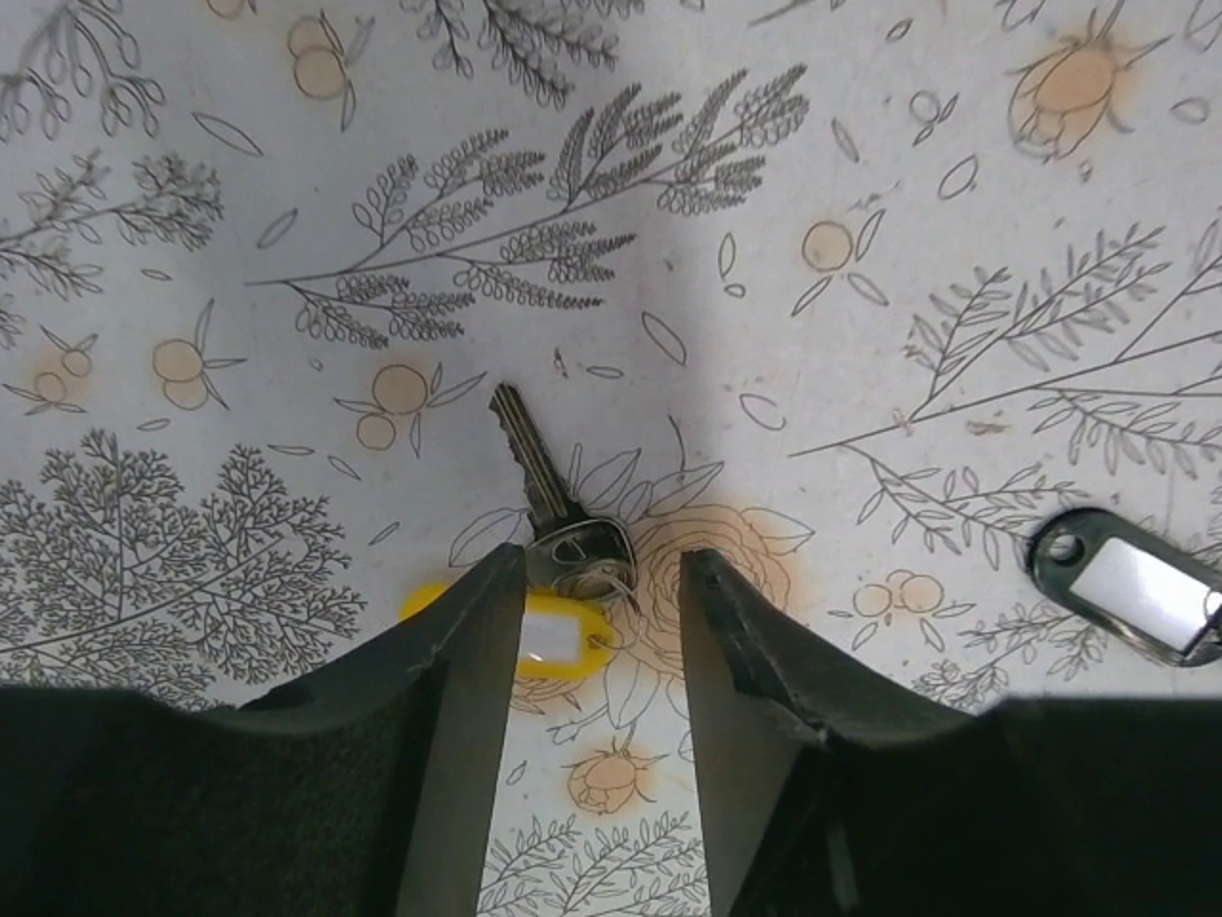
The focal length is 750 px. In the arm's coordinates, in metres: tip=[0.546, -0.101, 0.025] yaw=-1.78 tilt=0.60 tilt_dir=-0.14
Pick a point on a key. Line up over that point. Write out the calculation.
Key: pixel (579, 554)
Spot straight below the gripper: (599, 542)
Error right in the picture ~ -0.004 m
Error up in the picture ~ -0.003 m
Picture right, in the arm's axes = (cos(yaw), sin(yaw)) = (cos(-1.78), sin(-1.78)) = (-0.208, -0.978)
Picture up, in the arm's axes = (-sin(yaw), cos(yaw)) = (0.978, -0.208)
Move = error right * picture right + error up * picture up = -0.004 * (-0.208, -0.978) + (-0.003) * (0.978, -0.208) = (-0.002, 0.005) m
Target = tip + move = (0.546, -0.101) + (-0.002, 0.005) = (0.544, -0.096) m
Distance to move = sqrt((-0.002)**2 + 0.005**2) = 0.005 m
Lined up already (within 0.02 m)? 0.005 < 0.02, so yes
